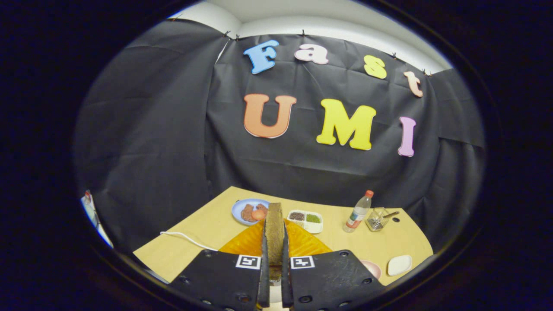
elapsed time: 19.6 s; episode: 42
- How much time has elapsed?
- 19.6 s
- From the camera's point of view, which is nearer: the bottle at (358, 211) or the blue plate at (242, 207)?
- The bottle is closer.
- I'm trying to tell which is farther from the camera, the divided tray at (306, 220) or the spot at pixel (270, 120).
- The more distant is the spot at pixel (270, 120).
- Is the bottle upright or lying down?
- Upright
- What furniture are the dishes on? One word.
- Table
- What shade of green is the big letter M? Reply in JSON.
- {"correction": "The letter M is yellow, not green."}
